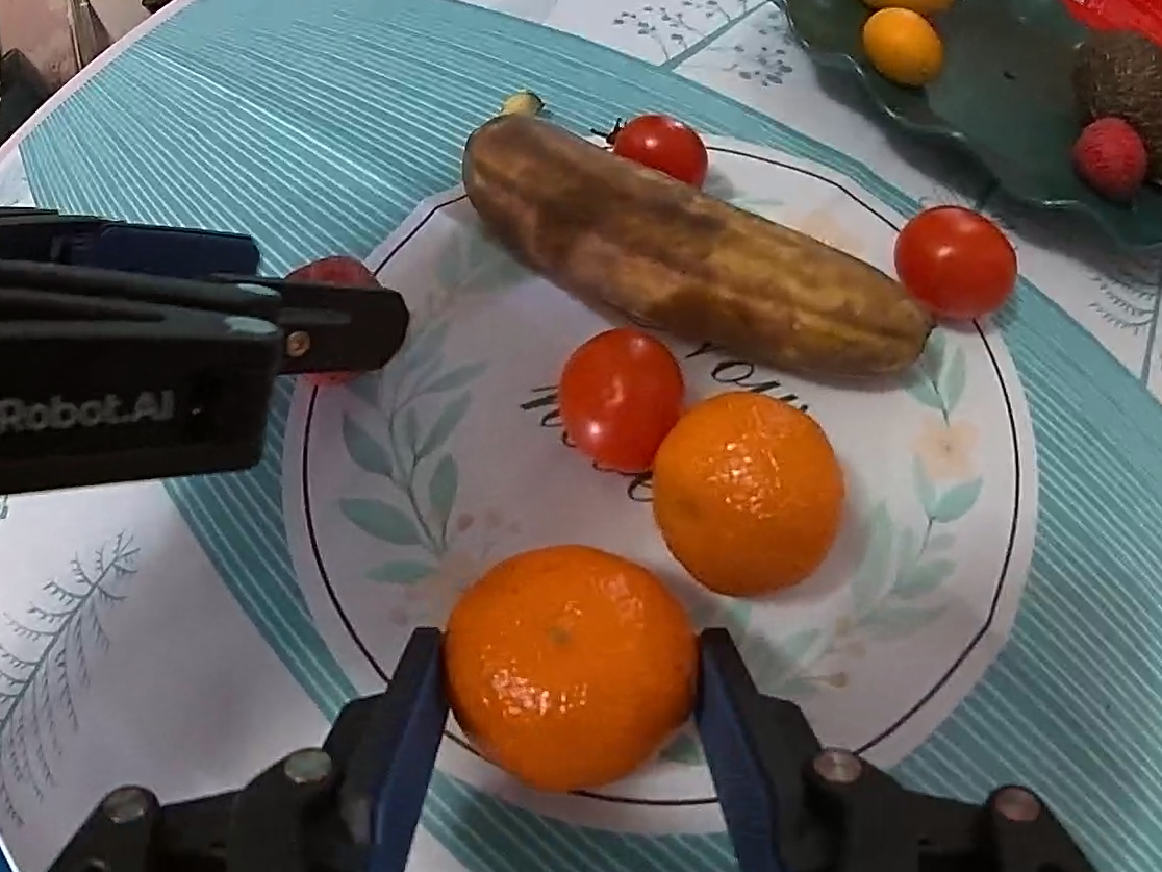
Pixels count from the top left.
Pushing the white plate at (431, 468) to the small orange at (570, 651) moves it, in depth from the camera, closer
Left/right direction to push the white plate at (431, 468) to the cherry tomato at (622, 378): right.
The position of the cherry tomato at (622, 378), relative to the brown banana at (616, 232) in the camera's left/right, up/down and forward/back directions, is 0.0 in right, 1.4 in down and 0.3 in back.
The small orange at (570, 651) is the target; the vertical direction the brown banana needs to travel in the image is down.
